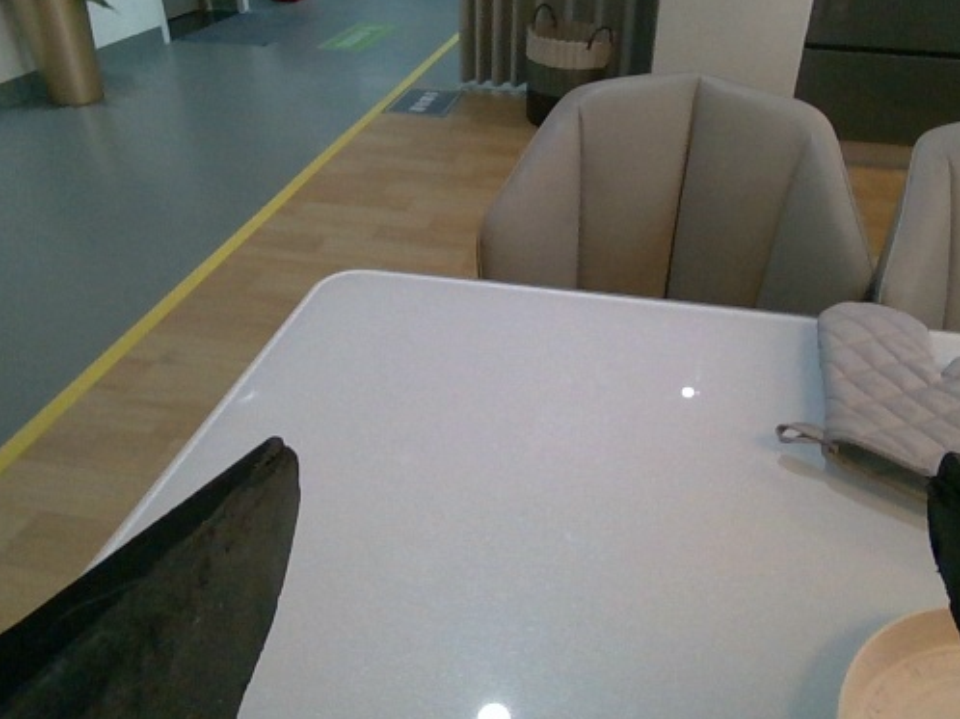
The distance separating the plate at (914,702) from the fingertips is 17.0 inches.
